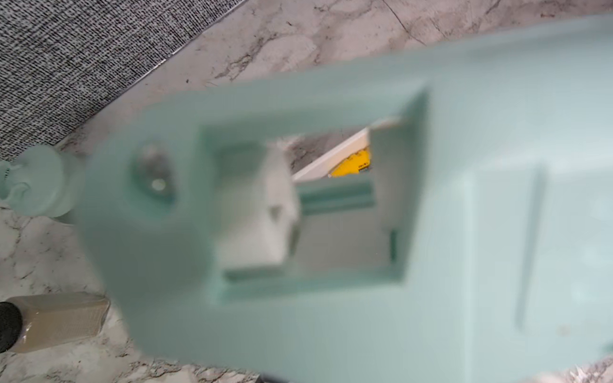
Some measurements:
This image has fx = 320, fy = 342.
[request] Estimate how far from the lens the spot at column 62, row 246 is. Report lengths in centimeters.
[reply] ~46.4 cm.
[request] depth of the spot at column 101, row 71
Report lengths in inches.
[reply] ~19.7 in.
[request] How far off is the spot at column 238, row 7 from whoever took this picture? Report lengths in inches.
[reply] ~18.1 in.
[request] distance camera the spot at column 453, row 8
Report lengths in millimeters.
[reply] ~383 mm.
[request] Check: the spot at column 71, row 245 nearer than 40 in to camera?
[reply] Yes.
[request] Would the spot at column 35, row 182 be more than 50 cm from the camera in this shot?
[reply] No.
